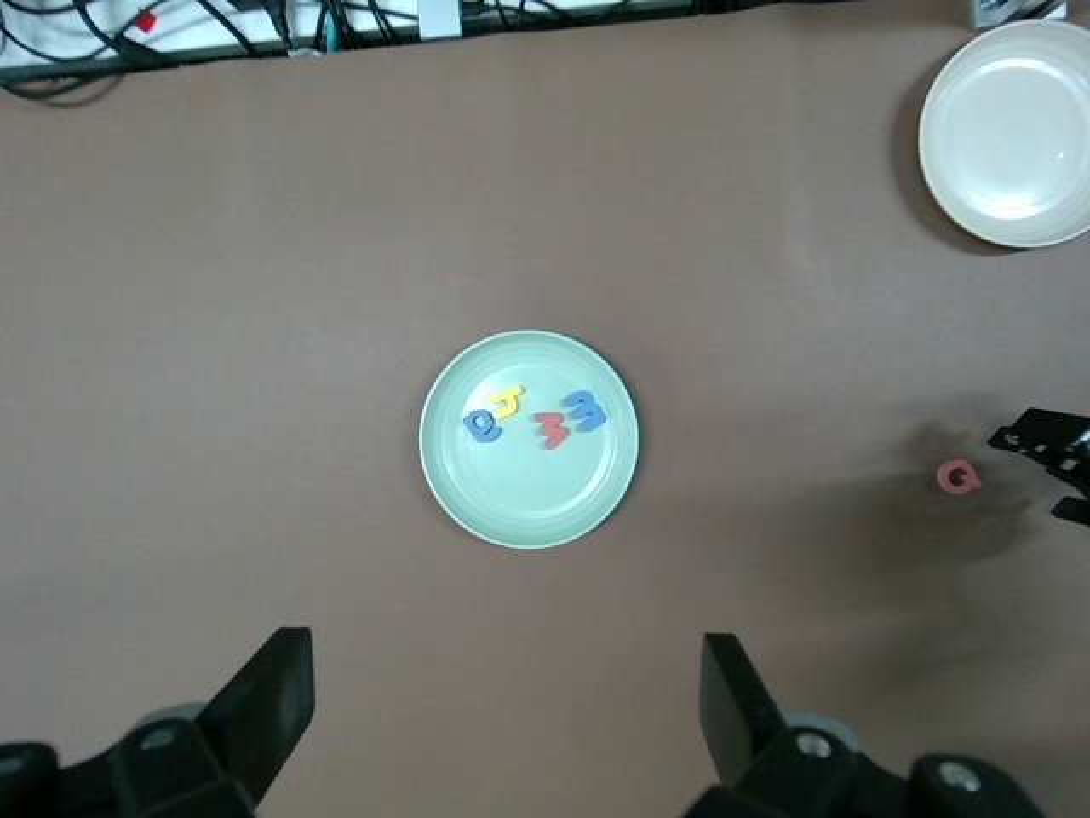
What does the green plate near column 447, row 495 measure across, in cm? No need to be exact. 20
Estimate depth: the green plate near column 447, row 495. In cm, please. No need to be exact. 61
